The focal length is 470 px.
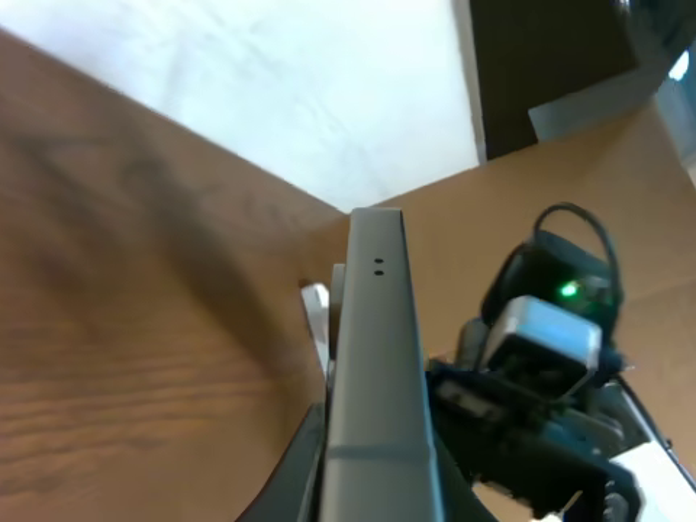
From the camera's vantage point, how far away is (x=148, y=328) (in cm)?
44.3

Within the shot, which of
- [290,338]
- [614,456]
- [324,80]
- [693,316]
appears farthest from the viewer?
[693,316]

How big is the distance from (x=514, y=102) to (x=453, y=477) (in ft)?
3.349

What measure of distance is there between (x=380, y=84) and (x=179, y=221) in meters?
0.304

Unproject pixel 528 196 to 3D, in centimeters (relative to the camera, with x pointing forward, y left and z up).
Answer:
(108.2, -42.6, 15.2)

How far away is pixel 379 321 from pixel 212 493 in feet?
1.431

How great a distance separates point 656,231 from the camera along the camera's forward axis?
0.980m

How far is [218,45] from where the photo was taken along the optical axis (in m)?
0.473

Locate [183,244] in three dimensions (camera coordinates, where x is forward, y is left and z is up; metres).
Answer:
(0.535, 0.181, 0.018)

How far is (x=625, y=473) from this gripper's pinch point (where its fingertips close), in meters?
0.196

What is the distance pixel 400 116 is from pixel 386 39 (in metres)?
0.196

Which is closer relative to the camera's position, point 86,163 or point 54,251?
point 54,251

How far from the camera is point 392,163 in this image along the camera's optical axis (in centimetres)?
92.3

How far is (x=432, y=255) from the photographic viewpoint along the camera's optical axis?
3.783ft

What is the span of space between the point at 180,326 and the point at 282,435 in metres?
0.210

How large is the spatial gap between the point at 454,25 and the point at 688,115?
10.472 feet

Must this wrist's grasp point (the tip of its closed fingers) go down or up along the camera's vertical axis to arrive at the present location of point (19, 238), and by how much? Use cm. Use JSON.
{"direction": "up", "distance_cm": 5.0}

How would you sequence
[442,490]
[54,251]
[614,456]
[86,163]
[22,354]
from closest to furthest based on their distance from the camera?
1. [442,490]
2. [614,456]
3. [22,354]
4. [54,251]
5. [86,163]

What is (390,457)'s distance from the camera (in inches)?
2.62

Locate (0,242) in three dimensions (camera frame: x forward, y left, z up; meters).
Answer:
(0.338, 0.238, 0.012)

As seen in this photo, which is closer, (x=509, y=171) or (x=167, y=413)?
(x=167, y=413)

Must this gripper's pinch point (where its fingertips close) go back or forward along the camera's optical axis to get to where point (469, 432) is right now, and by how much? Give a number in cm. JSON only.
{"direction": "forward", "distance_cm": 15.7}

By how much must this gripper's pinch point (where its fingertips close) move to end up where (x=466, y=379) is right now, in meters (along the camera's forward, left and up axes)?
(0.165, -0.061, -0.032)

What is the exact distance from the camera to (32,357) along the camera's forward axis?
332 millimetres

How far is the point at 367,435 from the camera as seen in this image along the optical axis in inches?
2.72

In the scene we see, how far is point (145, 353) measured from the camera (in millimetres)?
429
